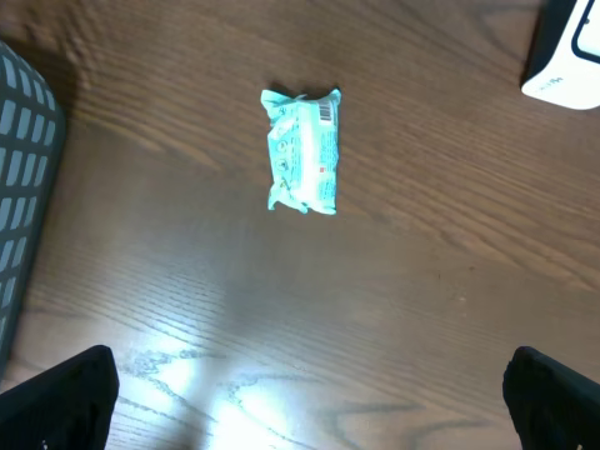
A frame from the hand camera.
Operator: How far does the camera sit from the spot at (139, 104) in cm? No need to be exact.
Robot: 41
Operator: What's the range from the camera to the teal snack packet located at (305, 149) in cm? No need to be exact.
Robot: 39
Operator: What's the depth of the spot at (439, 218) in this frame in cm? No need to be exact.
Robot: 44
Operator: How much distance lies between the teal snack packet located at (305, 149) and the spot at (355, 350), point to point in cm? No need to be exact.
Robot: 22
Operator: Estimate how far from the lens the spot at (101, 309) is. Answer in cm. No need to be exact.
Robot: 42
